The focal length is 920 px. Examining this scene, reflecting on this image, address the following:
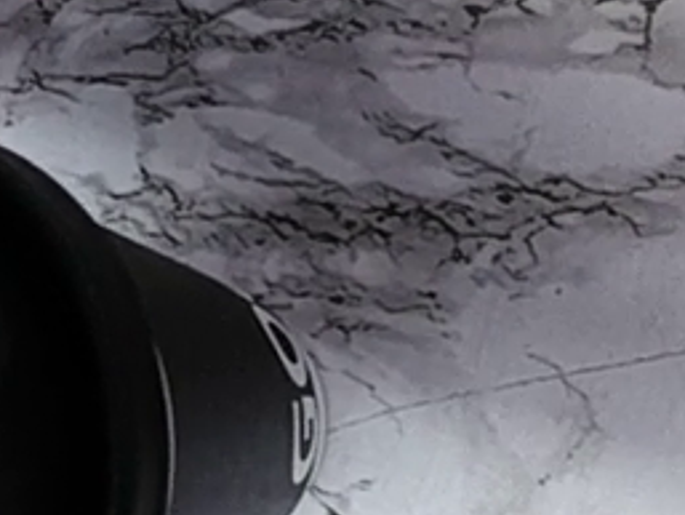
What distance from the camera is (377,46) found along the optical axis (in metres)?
0.216

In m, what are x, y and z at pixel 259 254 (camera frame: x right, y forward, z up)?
(-0.020, 0.219, 0.001)

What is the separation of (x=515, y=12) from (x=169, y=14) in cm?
9.0

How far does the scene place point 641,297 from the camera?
0.628 ft

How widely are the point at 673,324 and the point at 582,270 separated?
0.076 feet

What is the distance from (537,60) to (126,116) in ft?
0.347

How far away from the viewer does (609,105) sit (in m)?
0.198

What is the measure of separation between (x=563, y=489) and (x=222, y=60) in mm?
132

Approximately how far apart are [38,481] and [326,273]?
0.382ft

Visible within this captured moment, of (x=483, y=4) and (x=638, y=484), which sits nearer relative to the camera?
(x=638, y=484)

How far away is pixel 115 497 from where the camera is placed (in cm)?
10.8

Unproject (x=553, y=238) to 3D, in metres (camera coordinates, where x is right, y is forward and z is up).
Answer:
(0.046, 0.198, 0.004)

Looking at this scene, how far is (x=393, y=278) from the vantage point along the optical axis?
0.208 m

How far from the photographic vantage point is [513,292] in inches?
7.86

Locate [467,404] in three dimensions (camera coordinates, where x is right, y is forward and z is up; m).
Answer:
(0.028, 0.200, -0.032)

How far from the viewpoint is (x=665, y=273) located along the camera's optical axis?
0.625ft

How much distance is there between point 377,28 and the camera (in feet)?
0.709

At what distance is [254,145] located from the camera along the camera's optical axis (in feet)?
0.729
